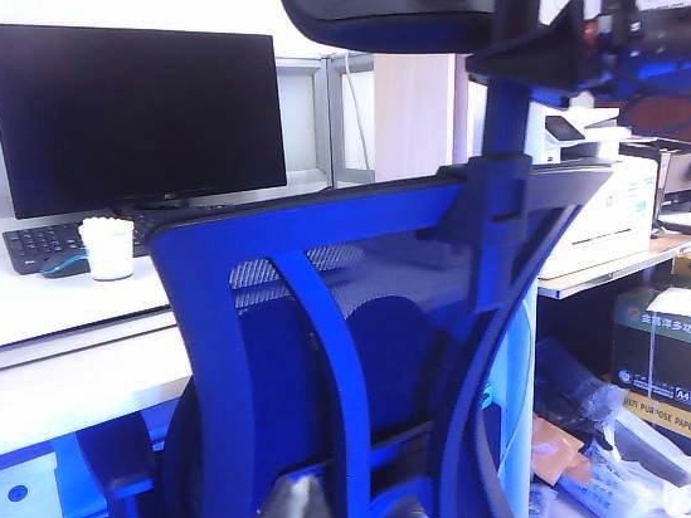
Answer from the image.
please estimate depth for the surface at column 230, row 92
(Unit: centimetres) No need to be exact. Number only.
113
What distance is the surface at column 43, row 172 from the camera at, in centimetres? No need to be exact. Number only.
100
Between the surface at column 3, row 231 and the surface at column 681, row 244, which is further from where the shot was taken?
surface at column 681, row 244
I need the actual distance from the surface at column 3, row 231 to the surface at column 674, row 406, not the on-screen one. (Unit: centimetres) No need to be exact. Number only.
156
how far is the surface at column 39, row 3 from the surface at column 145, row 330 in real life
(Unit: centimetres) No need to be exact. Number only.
66
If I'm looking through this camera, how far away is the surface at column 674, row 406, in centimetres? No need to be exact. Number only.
143
